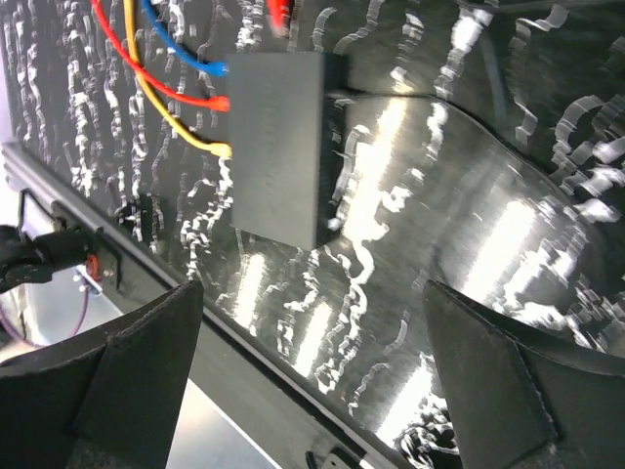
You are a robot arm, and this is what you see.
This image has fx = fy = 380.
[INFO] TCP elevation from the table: 17 centimetres.
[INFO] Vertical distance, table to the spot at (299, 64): 2 centimetres.
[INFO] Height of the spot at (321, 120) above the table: 2 centimetres.
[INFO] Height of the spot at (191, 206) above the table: 0 centimetres.
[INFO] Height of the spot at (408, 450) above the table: 0 centimetres.
